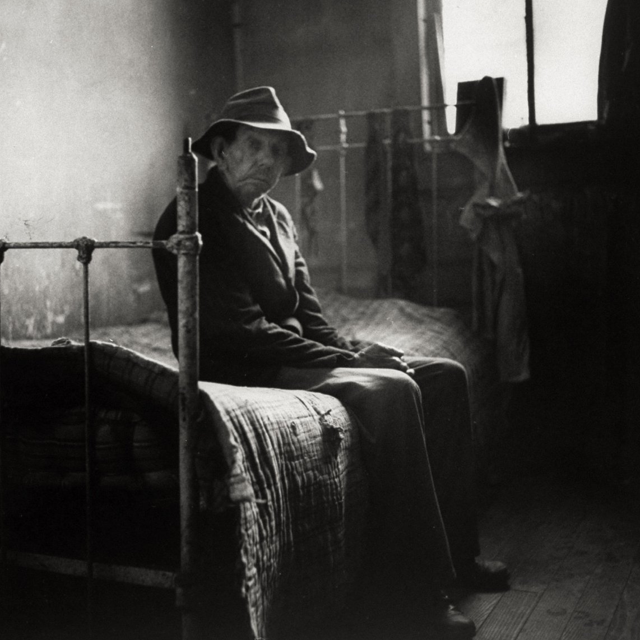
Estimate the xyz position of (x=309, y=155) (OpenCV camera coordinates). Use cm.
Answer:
(-3, -52, 264)

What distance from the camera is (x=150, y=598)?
69.1 inches

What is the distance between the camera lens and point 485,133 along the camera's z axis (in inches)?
143

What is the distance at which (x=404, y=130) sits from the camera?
396cm

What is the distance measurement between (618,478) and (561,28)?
206cm

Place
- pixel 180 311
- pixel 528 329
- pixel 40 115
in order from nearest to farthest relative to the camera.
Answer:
pixel 180 311 < pixel 40 115 < pixel 528 329

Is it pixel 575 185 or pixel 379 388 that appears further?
pixel 575 185

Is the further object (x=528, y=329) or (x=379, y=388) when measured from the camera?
(x=528, y=329)

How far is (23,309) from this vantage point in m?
3.07

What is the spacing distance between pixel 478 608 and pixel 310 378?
0.78 metres

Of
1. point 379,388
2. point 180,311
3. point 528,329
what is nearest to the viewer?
point 180,311

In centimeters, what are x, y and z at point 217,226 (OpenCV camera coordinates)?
(-27, -25, 220)

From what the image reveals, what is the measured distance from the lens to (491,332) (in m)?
3.64

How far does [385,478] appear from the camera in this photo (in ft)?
6.81

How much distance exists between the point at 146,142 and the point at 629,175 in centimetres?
216

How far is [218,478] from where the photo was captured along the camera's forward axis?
1561mm

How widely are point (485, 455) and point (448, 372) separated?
3.31ft

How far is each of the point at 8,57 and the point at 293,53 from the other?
70.4 inches

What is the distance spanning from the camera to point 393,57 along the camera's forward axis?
4216mm

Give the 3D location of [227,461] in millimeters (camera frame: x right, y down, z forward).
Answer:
(-168, 257, 1532)

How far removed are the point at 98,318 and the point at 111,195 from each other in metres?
0.53

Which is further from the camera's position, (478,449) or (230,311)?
(478,449)

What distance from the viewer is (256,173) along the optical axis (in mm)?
2294
